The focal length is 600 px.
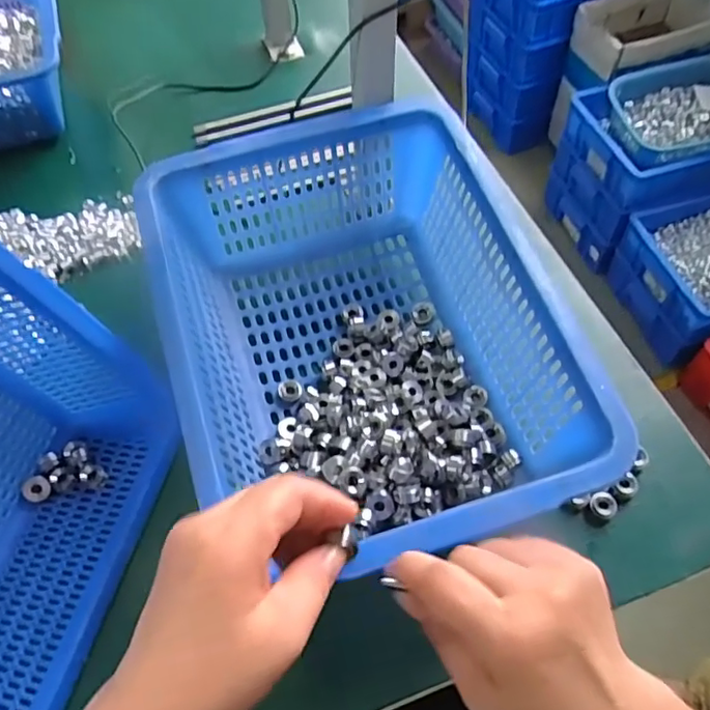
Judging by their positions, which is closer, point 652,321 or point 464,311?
point 464,311

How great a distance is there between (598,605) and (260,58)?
75.8 centimetres

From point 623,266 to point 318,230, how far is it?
3.915 ft

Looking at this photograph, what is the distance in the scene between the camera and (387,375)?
0.503m

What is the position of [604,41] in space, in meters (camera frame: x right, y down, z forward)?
(0.629, -0.783, 1.565)

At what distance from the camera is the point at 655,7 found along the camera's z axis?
1.745 meters

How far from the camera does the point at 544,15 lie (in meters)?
1.630

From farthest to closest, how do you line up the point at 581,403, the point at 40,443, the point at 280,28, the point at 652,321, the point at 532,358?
1. the point at 652,321
2. the point at 280,28
3. the point at 40,443
4. the point at 532,358
5. the point at 581,403

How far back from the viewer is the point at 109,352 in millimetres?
442

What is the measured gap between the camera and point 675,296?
1361 millimetres

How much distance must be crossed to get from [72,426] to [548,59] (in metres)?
1.687

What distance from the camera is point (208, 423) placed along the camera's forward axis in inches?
15.46

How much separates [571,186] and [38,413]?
1.514 m

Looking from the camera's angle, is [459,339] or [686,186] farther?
[686,186]

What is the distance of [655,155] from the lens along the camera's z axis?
139.3cm

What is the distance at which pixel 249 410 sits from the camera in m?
0.480

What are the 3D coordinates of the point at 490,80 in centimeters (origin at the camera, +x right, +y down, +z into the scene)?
(40.9, -82.2, 186.5)

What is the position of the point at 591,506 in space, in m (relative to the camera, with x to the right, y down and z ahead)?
(0.180, 0.116, 0.446)

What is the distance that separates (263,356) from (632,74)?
4.781 ft

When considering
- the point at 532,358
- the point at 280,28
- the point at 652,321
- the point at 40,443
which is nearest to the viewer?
the point at 532,358

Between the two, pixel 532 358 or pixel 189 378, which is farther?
pixel 532 358

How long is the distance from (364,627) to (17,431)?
12.30 inches

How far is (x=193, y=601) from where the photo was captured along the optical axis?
0.769 ft
